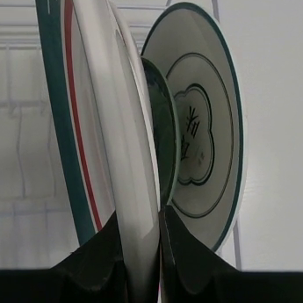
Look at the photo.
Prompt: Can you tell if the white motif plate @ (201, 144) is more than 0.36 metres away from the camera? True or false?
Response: false

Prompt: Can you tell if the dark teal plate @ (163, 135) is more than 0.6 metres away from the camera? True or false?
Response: false

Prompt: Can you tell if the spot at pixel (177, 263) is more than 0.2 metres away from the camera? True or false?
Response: false

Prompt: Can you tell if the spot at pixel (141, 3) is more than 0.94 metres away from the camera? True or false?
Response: false

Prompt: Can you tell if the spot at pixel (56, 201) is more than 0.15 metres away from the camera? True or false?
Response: true

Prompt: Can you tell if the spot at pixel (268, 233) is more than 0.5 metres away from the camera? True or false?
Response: false

